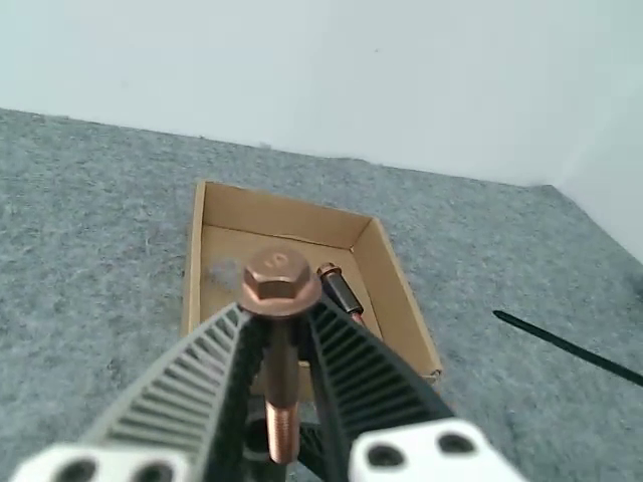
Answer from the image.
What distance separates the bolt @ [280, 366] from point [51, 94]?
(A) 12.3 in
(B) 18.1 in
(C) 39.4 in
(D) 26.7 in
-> B
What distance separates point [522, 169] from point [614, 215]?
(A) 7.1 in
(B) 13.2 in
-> A
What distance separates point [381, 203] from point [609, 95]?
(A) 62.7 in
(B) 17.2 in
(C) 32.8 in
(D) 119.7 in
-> B
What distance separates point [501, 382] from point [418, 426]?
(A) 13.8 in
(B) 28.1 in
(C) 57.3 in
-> A
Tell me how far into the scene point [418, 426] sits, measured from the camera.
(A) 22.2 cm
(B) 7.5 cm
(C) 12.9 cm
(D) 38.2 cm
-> B
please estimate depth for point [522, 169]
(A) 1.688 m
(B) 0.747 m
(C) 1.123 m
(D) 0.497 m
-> B
